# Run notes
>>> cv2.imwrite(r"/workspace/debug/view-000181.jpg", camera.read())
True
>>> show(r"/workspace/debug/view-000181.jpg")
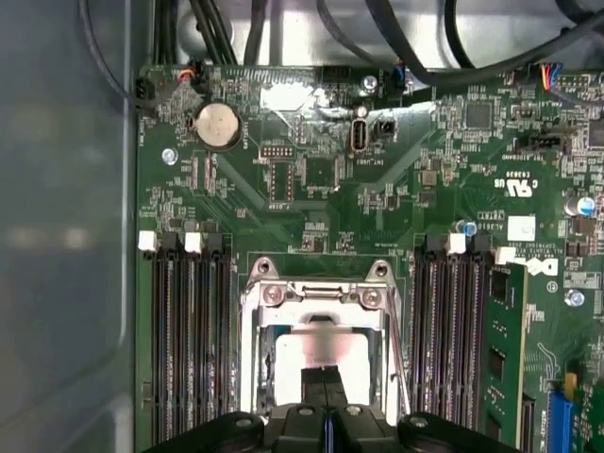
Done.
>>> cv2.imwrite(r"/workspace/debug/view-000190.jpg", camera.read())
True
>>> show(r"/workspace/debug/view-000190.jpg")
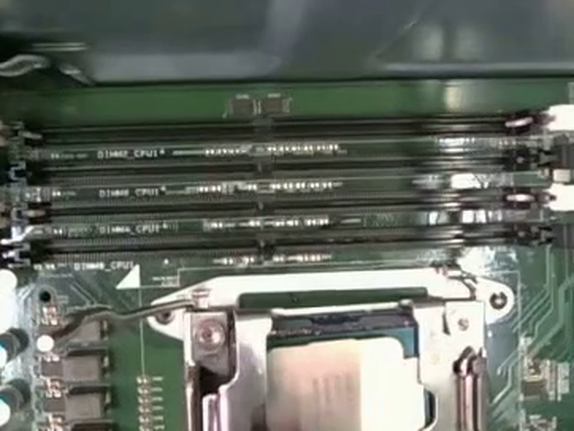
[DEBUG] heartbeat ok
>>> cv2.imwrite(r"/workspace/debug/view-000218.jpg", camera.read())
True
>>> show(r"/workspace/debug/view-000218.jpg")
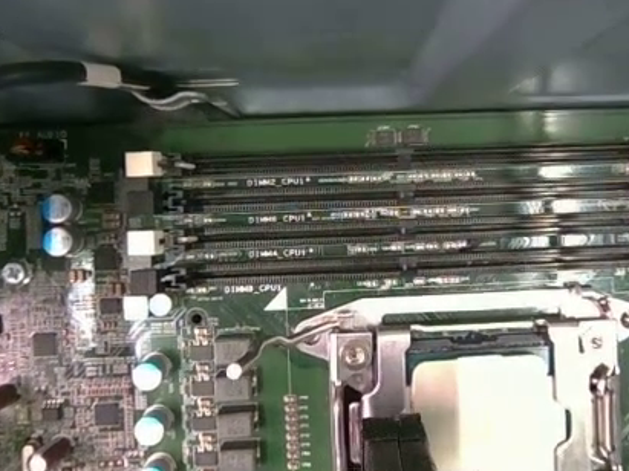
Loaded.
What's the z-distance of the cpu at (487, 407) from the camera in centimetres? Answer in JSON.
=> {"estimate_cm": 16.9}
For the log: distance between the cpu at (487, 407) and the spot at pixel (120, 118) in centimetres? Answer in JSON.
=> {"estimate_cm": 13.0}
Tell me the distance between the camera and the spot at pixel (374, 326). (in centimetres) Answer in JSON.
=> {"estimate_cm": 17.3}
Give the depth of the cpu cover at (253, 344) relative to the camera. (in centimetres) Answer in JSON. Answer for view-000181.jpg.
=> {"estimate_cm": 18.0}
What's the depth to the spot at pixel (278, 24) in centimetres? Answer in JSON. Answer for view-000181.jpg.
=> {"estimate_cm": 19.1}
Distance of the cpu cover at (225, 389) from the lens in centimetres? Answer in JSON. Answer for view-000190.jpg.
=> {"estimate_cm": 16.1}
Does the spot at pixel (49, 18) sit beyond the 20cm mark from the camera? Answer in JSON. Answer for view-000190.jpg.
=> {"estimate": false}
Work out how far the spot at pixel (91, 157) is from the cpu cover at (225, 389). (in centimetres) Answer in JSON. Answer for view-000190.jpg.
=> {"estimate_cm": 7.1}
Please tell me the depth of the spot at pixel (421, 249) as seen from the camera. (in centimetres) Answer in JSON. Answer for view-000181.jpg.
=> {"estimate_cm": 17.2}
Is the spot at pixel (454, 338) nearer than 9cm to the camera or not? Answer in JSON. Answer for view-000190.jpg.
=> {"estimate": false}
